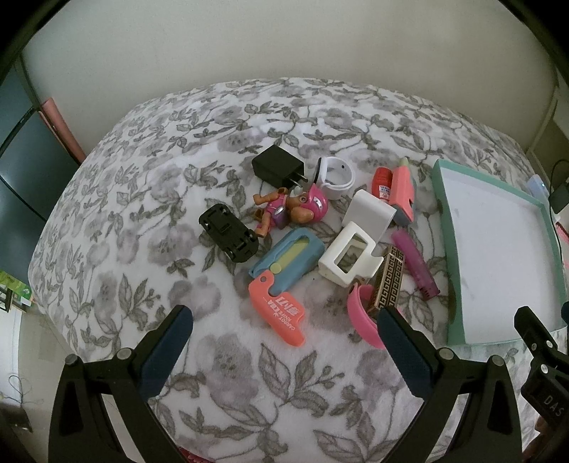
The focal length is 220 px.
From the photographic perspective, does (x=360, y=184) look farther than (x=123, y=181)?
No

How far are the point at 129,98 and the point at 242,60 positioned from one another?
1.624 ft

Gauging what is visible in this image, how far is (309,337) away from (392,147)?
0.926 feet

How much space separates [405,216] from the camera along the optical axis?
0.199m

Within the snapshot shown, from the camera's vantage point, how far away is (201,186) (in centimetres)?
27.6

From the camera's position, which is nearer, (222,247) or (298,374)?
(298,374)

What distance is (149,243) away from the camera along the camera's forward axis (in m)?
0.245

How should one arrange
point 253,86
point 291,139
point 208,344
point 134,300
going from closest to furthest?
1. point 208,344
2. point 134,300
3. point 291,139
4. point 253,86

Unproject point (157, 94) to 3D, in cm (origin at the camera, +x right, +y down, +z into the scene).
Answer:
(-43.4, -51.3, 52.3)

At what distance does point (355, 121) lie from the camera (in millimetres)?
308

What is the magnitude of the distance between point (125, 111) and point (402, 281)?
102.7 centimetres

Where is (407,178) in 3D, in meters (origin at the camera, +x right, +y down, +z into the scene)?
(0.140, -0.075, 0.211)

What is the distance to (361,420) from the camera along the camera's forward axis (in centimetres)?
13.7

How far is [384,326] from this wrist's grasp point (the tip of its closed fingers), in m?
0.062

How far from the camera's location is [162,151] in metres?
0.339

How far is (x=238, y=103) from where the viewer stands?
38.3cm

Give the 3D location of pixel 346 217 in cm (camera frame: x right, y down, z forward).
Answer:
(6.1, -2.7, 20.7)

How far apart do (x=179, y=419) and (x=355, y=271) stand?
0.227 meters

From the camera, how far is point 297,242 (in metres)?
0.207

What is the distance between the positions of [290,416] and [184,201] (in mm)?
276

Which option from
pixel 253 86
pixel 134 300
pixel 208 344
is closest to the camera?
pixel 208 344

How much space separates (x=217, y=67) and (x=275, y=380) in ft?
2.281

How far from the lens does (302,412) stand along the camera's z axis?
0.148 metres

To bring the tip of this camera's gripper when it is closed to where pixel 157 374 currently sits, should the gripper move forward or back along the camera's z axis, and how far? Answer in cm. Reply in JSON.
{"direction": "back", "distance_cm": 6.6}

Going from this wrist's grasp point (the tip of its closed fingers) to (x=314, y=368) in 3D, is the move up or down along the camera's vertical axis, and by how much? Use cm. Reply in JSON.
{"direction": "down", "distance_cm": 7.2}

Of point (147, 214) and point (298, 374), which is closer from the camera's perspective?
point (298, 374)

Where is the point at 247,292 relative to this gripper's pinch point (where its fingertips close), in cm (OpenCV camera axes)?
(-3.4, 1.1, 7.4)
